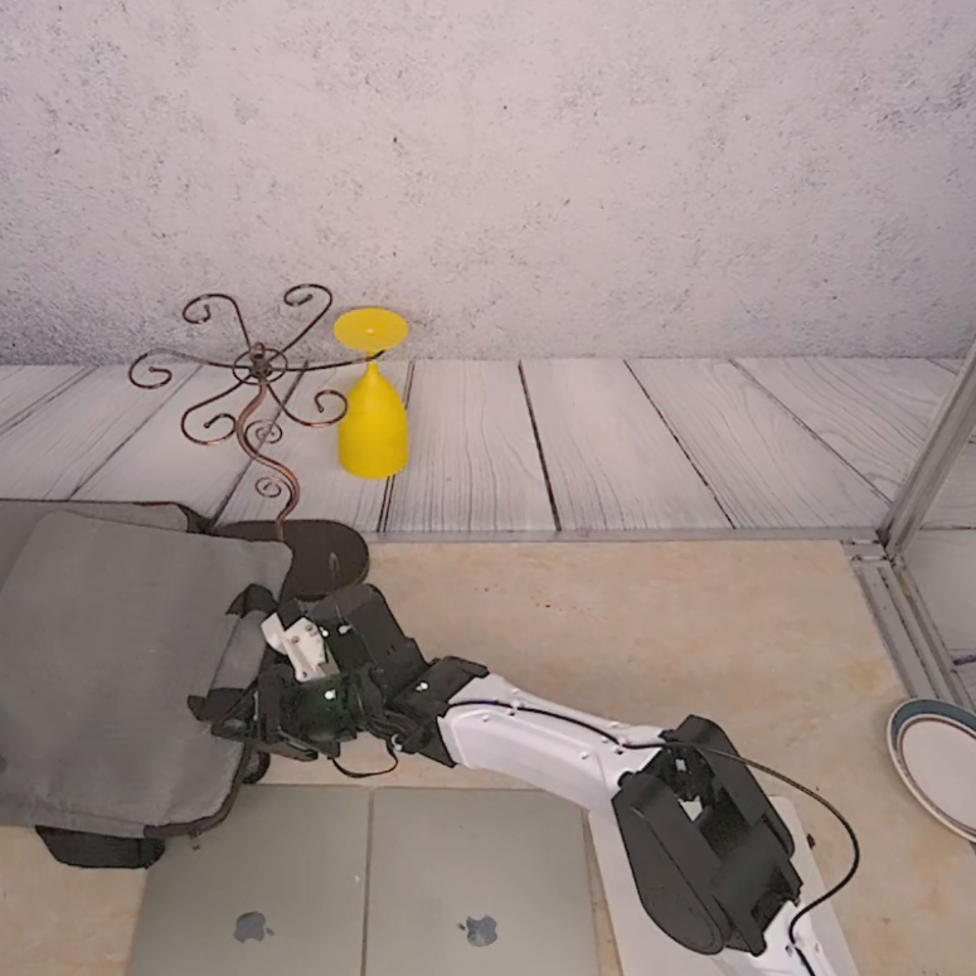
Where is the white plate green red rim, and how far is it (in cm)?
(969, 775), 102.2 cm
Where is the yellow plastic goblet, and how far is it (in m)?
(372, 419), 1.010 m
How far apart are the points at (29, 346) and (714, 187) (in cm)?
74.3
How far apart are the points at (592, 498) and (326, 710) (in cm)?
56.6
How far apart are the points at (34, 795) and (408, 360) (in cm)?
61.2
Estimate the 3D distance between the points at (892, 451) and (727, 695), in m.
0.388
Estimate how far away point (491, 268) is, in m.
1.002
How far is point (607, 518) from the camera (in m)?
1.264
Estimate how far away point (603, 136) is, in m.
0.898
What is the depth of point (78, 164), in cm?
91.3
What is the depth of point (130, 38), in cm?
83.3
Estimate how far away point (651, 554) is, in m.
1.225
